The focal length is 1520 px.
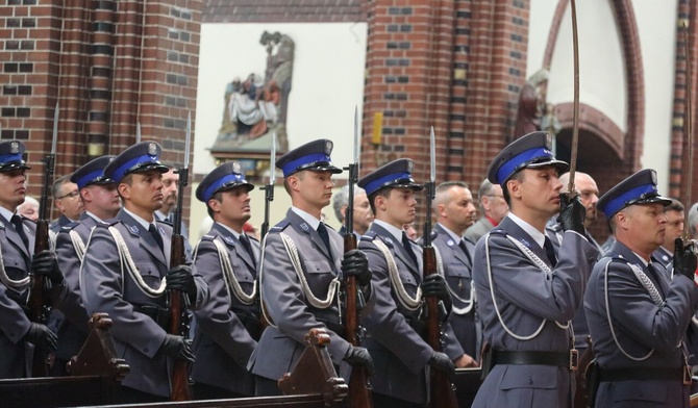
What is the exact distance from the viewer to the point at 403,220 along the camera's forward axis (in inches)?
350

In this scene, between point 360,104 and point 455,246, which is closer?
point 455,246

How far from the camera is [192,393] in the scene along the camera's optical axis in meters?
7.86

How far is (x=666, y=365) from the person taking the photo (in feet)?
23.5

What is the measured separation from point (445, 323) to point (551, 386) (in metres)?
2.42

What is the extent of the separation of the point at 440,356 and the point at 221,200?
1.79 m

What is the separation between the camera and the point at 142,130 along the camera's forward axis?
11.1 m

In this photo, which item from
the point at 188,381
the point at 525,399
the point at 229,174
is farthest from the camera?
the point at 229,174

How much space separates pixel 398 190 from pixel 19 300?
7.43 feet

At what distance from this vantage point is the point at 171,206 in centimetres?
1050

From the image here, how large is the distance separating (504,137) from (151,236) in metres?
7.50

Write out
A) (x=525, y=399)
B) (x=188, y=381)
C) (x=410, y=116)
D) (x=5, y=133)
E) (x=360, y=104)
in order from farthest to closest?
(x=360, y=104) → (x=410, y=116) → (x=5, y=133) → (x=188, y=381) → (x=525, y=399)

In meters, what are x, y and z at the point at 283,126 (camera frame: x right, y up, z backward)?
(-0.81, 0.97, -18.97)

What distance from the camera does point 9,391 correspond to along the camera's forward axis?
6.64m

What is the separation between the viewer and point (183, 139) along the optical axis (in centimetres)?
1147

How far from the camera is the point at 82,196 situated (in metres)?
9.12

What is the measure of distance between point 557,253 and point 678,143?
45.0ft

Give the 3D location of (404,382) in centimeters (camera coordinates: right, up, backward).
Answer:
(31, -98, -834)

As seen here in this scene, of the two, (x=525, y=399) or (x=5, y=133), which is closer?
(x=525, y=399)

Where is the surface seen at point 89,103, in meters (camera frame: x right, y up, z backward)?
(-1.90, 0.74, -11.12)

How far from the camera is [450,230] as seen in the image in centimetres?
1038

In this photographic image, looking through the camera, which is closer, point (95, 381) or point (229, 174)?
point (95, 381)

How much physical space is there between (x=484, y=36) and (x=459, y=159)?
1226 millimetres
